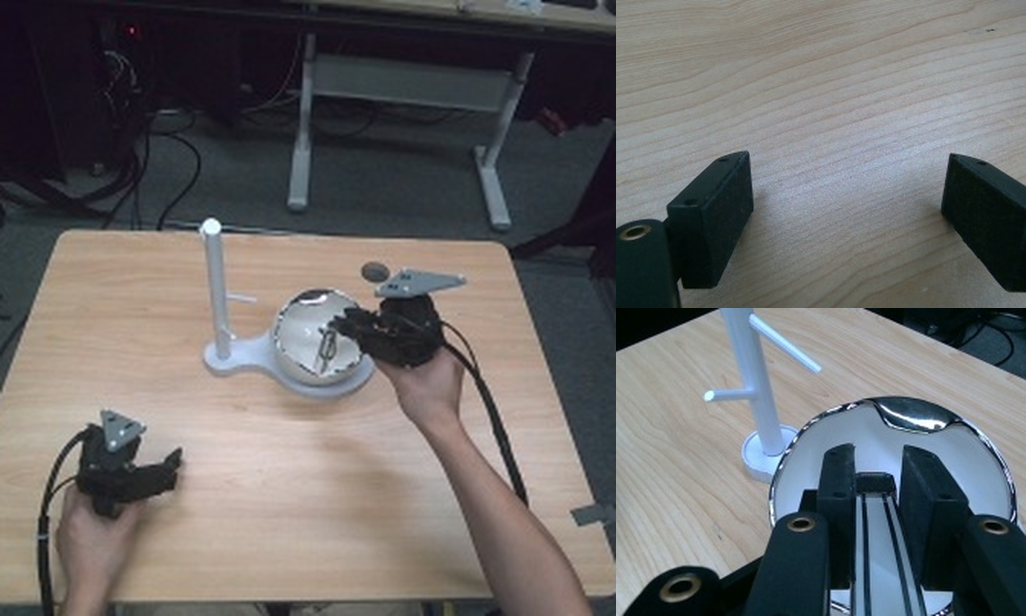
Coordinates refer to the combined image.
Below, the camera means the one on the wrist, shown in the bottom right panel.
Need depth of the shiny bowl at (988, 459) from the camera.
A) 13.2 inches B) 9.4 inches C) 4.7 inches D) 6.6 inches
Answer:
D)
What's the range from the camera to pixel (1020, 316)?
A) 35.0 inches B) 10.7 inches C) 63.5 inches D) 19.3 inches
Answer:
C)
nearer the camera? pixel (619, 417) or pixel (828, 501)
A) pixel (619, 417) B) pixel (828, 501)
Answer:
B)
Can you measure the shiny bowl at (988, 459) to pixel (1014, 391)?
A) 9.2 inches B) 5.7 inches C) 14.7 inches D) 23.5 inches
Answer:
A)
Are the camera and pixel (1019, 412) separated by more than 8 inches?
A) Yes B) No
Answer:
A)
Which one is more distant from the lens: pixel (980, 384) or pixel (989, 529)?
A) pixel (989, 529) B) pixel (980, 384)
Answer:
B)
Guess how far pixel (1014, 391) is from the lens.
A) 23.2 inches B) 13.8 inches
Answer:
B)
